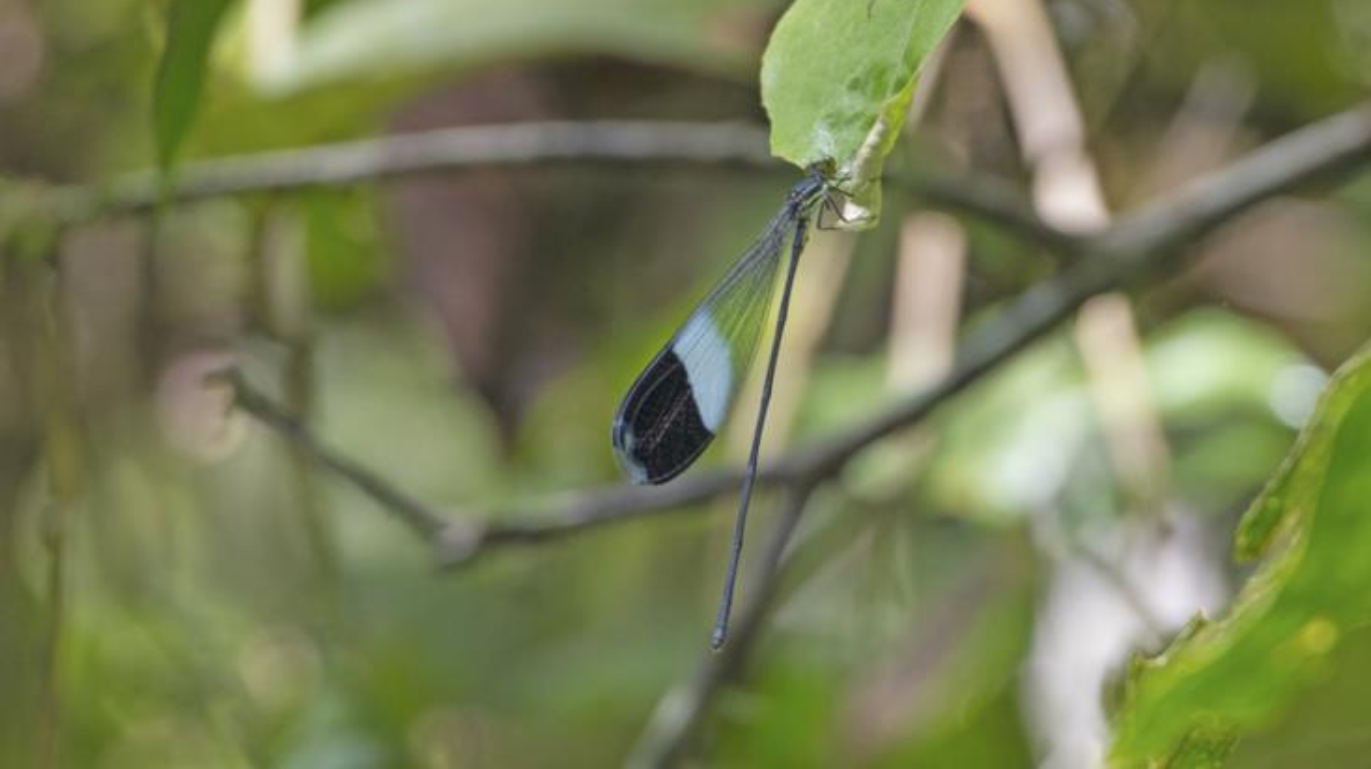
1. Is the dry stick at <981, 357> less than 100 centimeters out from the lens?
Yep.
